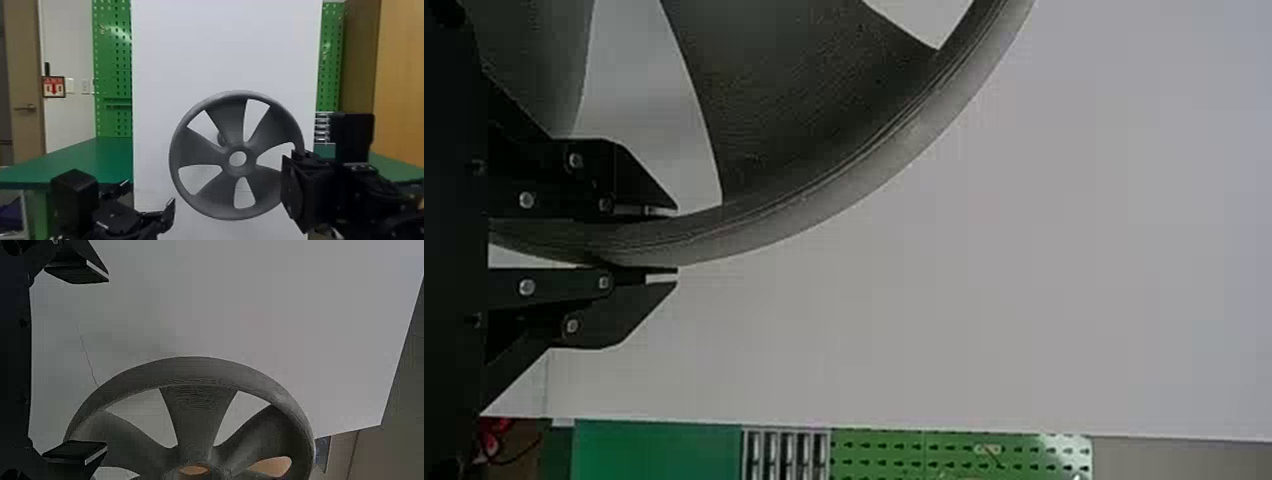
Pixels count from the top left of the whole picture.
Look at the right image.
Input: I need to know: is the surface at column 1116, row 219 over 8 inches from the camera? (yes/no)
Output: yes
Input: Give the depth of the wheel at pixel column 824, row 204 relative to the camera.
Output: Around 12.2 centimeters.
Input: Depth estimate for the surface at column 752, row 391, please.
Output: About 38.7 centimeters.
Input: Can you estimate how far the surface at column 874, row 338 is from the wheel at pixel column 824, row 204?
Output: I get 28.6 centimeters.
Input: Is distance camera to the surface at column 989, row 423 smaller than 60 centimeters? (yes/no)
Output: yes
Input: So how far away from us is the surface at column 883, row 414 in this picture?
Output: The surface at column 883, row 414 sits about 38.8 centimeters away.
